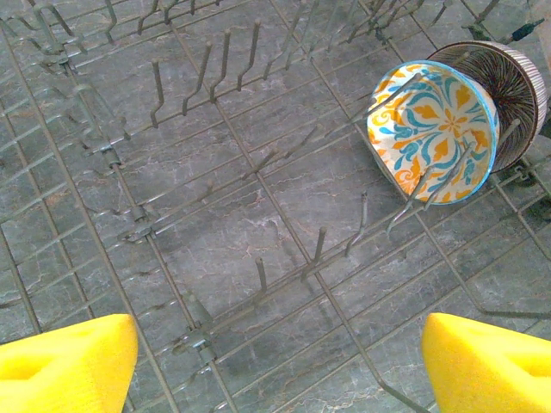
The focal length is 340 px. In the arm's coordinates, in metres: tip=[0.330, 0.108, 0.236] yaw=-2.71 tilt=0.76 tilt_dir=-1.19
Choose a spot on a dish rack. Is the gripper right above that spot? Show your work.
Dish rack: at (195, 189)
Spot straight below the gripper: (268, 317)
Gap right in the picture ≈ -0.073 m
Gap up in the picture ≈ 0.119 m
Picture right, in the arm's axes = (cos(yaw), sin(yaw)) = (cos(-2.71), sin(-2.71)) = (-0.908, -0.418)
Picture up, in the arm's axes = (-sin(yaw), cos(yaw)) = (0.418, -0.908)
Move = gap right × picture right + gap up × picture up = -0.073 × (-0.908, -0.418) + 0.119 × (0.418, -0.908) = (0.116, -0.078) m
New position = tip + move = (0.330, 0.108) + (0.116, -0.078) = (0.446, 0.030) m
Length of the move = √(0.116² + (-0.078)²) = 0.140 m
Lined up (within 0.02 m)? 0.140 ≥ 0.02, so no
